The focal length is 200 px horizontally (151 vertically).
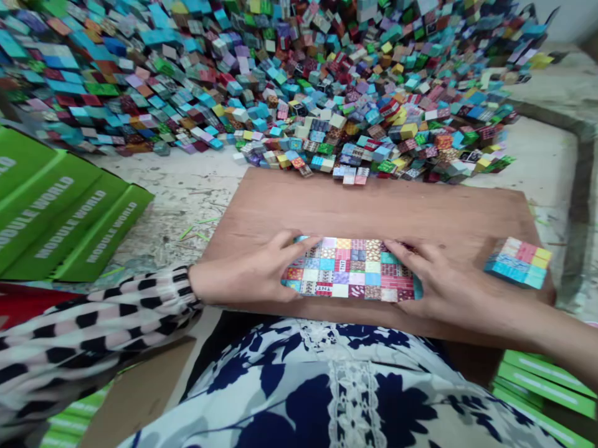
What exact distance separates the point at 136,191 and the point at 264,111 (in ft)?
1.073

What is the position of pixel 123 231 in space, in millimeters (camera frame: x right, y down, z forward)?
(-304, 18, 374)

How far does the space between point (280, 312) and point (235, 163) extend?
388 mm

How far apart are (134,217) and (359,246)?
402mm

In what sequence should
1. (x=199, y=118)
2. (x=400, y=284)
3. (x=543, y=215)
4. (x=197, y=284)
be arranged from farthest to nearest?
(x=199, y=118)
(x=543, y=215)
(x=400, y=284)
(x=197, y=284)

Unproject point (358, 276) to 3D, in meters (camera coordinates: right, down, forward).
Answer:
(0.078, 0.091, 0.250)

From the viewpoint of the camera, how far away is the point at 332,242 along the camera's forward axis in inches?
10.85

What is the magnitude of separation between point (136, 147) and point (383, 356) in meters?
0.655

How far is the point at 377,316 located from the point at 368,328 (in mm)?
45

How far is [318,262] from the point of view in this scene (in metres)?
0.265

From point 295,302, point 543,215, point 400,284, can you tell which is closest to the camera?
point 400,284

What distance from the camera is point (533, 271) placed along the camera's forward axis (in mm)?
248

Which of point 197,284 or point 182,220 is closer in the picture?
point 197,284

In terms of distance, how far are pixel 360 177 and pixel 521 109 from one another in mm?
483

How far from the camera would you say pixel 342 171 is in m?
0.357

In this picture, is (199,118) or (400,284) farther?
(199,118)

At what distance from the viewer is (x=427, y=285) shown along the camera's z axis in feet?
0.645

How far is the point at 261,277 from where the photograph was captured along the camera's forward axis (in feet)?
0.680

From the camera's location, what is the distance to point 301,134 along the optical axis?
353 mm

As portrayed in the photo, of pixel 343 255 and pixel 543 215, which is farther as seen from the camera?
pixel 543 215

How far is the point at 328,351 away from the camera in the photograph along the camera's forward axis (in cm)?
19.2

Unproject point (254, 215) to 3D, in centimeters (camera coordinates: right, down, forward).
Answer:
(-7.7, -1.9, 36.4)

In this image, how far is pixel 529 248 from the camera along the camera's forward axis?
26.6 cm
